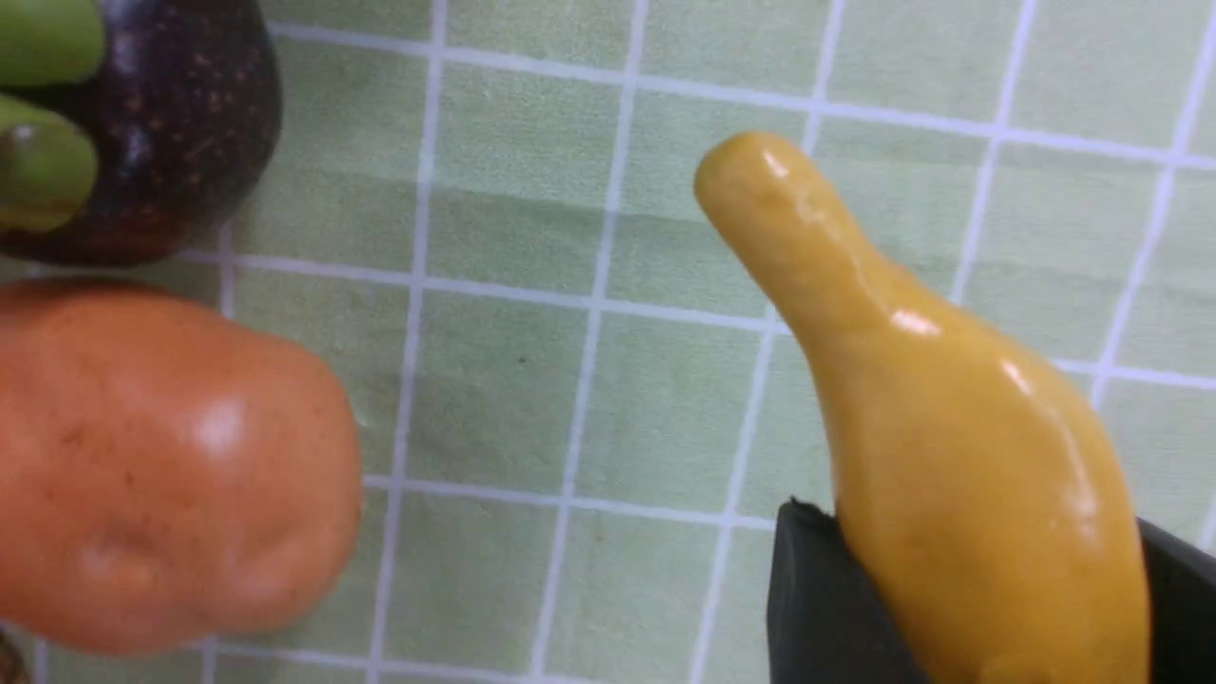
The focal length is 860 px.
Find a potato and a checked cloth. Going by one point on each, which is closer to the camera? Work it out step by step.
Potato: pixel (161, 466), depth ~ 13.9 cm
Checked cloth: pixel (588, 399), depth ~ 19.9 cm
Comparison: 13.9 < 19.9
Answer: potato
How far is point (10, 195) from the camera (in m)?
0.12
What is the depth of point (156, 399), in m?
0.14
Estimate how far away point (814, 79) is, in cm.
18.3
